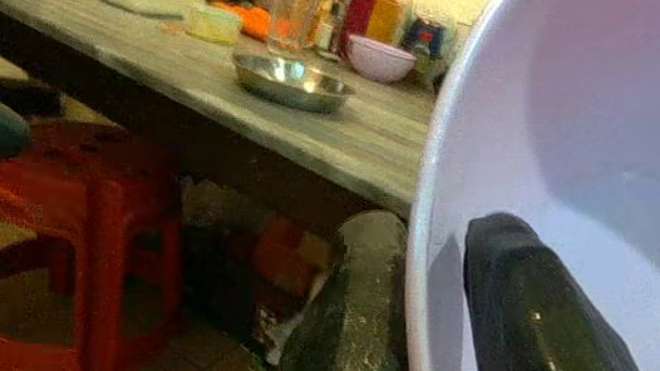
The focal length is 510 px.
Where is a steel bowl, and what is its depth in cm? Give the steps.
Position in the image: (262, 78)
Edges: (236, 67), (346, 98)
Apparent size = √((346 - 236)² + (98 - 67)²) = 114 px
Physical size ≈ 13.5 cm
Depth = focal length · physical size / apparent size = 510 · 13.5 / 114 = 60.4 cm
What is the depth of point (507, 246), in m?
0.073
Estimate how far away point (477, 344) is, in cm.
7.5
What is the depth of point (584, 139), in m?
0.112
